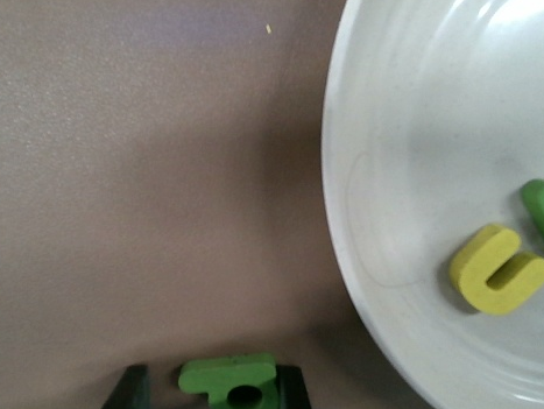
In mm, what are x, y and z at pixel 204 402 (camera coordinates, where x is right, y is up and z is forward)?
(-24, -69, 152)

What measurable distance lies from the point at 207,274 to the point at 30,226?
0.058 meters

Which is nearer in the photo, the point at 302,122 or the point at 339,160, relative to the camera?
the point at 339,160

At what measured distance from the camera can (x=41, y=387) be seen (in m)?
0.147

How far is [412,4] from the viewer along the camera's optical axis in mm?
125

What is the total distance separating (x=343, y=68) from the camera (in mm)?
107

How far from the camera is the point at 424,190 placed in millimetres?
138

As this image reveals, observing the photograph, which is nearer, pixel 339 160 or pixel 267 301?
pixel 339 160

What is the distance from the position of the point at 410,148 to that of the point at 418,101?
1.3cm

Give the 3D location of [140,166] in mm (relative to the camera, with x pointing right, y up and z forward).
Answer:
(-41, 12, 137)

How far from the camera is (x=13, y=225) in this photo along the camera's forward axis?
13.8cm

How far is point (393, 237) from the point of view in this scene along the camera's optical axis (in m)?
0.137

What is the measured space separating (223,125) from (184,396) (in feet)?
0.305

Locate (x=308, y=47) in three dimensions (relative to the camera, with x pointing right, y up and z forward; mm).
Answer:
(10, 46, 134)

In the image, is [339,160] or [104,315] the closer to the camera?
[339,160]

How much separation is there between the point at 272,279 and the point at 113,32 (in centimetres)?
8.9

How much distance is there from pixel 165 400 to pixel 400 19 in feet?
0.458

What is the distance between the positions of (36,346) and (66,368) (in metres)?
0.013

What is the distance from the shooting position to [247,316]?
0.483 feet

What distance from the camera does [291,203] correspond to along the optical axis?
141 millimetres

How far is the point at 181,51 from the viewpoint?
132mm
